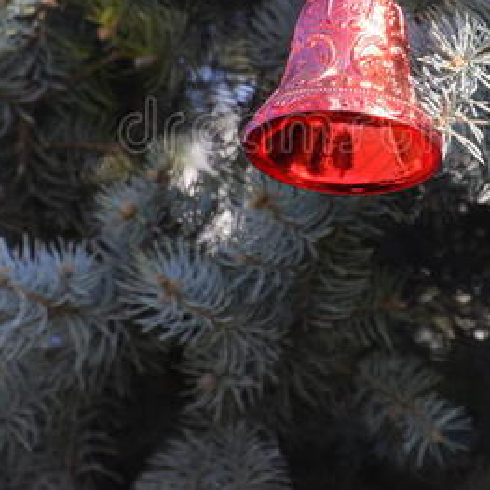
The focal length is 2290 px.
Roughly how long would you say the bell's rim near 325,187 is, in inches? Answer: 3.2 inches
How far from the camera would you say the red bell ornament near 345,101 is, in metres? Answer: 0.884 metres
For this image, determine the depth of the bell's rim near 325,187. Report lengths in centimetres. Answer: 95.4 centimetres
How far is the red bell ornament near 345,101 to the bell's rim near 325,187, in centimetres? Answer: 7.9 centimetres
